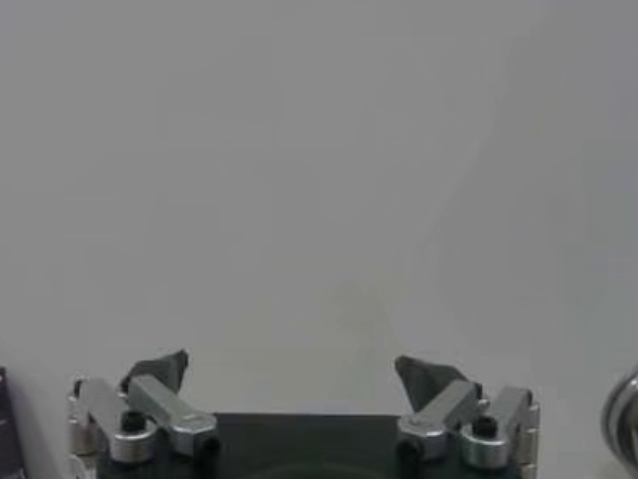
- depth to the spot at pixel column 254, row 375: 71.5 cm
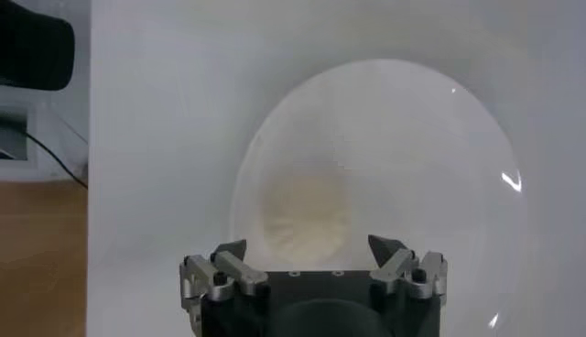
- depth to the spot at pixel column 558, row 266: 35.4 cm
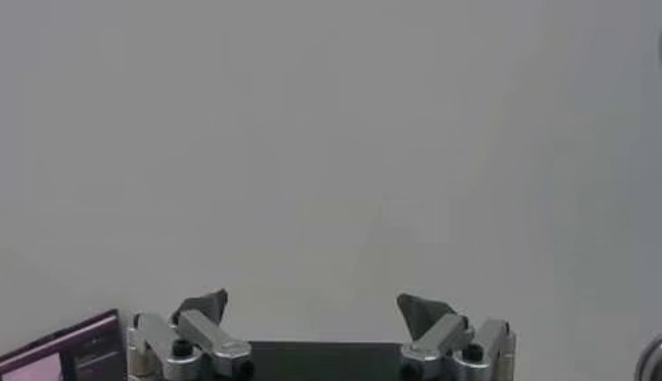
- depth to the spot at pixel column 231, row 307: 74.7 cm
